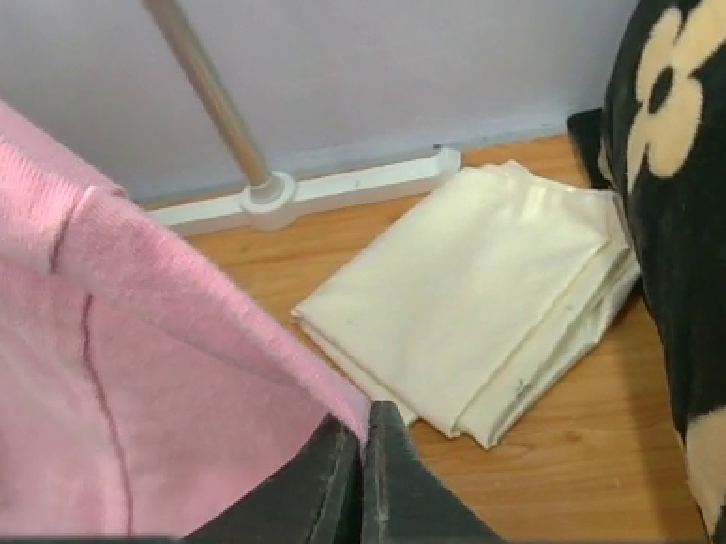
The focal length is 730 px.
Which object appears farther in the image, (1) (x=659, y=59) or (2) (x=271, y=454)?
(1) (x=659, y=59)

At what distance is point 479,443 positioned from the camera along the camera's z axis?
47.6cm

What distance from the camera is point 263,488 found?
0.316 feet

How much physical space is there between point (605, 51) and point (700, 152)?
0.392m

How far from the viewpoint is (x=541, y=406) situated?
49.1 cm

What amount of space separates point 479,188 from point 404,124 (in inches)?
5.73

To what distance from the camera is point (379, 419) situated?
0.131 m

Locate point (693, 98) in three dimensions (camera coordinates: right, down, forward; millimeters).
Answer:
(153, -80, 335)

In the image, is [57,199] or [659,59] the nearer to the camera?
[57,199]

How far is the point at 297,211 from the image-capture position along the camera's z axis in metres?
0.711

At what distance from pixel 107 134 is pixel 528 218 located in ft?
1.519

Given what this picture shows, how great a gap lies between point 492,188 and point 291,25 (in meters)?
0.240

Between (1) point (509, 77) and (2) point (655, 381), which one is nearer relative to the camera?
(2) point (655, 381)

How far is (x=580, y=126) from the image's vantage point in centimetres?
69.0

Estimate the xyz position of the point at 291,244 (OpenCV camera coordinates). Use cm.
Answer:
(-6.6, -2.5, 69.1)

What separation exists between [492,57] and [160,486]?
58.5 centimetres

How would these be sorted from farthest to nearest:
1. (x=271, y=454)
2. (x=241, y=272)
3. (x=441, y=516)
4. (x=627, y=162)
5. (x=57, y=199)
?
(x=241, y=272) → (x=627, y=162) → (x=271, y=454) → (x=57, y=199) → (x=441, y=516)

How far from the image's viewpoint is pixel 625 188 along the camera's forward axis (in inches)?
16.78

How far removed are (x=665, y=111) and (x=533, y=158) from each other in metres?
0.322

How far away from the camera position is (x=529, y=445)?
47.2 centimetres

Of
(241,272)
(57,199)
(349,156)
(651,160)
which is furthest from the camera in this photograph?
(349,156)

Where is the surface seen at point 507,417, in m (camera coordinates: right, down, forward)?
(0.098, 0.098, 0.483)

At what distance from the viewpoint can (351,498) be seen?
0.100m
